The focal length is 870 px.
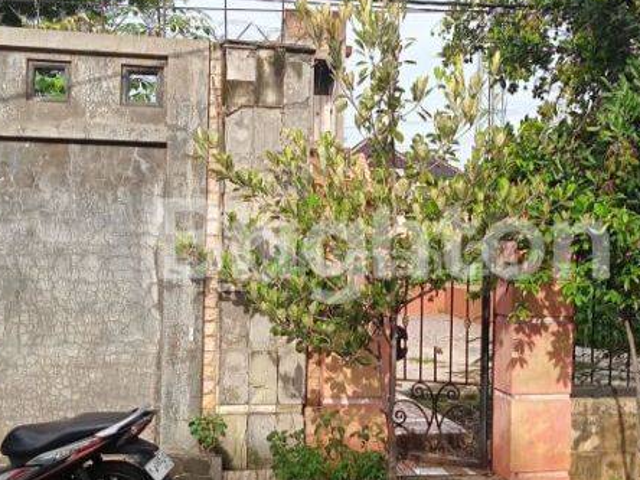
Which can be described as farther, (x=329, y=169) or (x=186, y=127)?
(x=186, y=127)

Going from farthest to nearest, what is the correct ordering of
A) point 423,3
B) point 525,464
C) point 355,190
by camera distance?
point 423,3, point 525,464, point 355,190

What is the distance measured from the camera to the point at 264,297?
5.39 metres

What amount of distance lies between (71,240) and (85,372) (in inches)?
39.3

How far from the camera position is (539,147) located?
21.8 feet

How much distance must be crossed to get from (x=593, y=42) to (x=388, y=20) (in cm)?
288

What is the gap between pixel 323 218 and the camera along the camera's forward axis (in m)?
5.33

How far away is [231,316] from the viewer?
21.6ft

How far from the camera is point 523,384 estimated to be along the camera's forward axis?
6514 millimetres

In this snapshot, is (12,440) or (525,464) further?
(525,464)

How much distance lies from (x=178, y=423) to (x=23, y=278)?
5.14 feet

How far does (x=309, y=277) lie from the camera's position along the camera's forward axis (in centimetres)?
546

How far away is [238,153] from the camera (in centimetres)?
663

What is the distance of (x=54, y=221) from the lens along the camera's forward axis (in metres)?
6.62

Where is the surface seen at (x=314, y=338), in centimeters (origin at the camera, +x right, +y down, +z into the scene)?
(-3, 62, 547)

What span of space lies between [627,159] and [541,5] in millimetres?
2142

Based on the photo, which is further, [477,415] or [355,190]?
[477,415]

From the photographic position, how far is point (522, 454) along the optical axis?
21.4ft

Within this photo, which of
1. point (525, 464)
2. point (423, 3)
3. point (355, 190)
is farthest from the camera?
point (423, 3)

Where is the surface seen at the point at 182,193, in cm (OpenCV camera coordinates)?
(-103, -35, 662)

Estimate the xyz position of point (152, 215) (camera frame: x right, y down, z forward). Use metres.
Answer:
(-1.26, -0.18, 6.67)

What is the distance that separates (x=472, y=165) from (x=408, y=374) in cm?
832

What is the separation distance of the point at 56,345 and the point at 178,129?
185cm
